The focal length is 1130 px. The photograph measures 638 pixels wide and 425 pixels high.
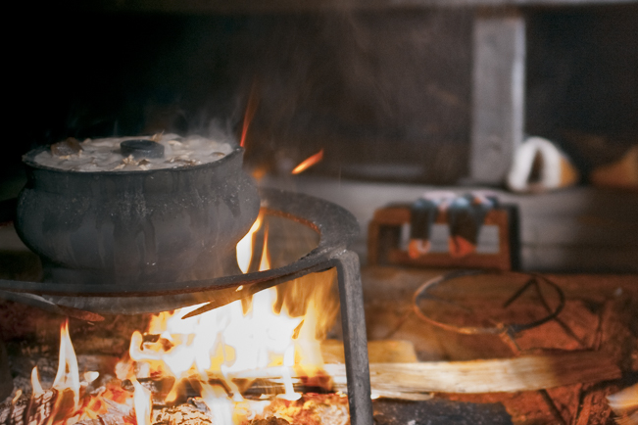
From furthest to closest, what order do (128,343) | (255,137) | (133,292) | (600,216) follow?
(255,137) > (600,216) > (128,343) > (133,292)

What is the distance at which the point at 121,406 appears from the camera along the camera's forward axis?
3038 millimetres

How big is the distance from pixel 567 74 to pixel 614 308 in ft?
10.4

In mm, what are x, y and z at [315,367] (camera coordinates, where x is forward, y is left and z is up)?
(3364, 10, -459)

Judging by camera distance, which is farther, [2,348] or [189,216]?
[2,348]

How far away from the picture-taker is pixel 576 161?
19.8 feet

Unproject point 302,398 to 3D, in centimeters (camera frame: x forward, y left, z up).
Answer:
(328, 5, -53)

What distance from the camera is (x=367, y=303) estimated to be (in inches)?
172

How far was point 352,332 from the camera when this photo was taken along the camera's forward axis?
280 cm

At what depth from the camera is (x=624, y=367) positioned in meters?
3.52

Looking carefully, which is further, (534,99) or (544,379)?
(534,99)

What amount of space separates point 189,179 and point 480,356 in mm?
1567

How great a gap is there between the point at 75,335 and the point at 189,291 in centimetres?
144

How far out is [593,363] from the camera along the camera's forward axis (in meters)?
3.53

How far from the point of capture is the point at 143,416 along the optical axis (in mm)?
2931

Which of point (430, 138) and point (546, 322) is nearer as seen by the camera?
point (546, 322)

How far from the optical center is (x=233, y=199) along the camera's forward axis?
2.79 meters

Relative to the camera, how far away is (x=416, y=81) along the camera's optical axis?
702cm

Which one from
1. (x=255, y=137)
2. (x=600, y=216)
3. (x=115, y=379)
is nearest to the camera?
(x=115, y=379)

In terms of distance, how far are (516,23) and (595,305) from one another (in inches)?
78.3

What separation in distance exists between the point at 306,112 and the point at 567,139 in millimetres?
1764

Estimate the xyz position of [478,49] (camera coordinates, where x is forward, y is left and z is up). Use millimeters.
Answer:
(5710, -807, 828)

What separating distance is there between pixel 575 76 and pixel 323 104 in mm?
1601
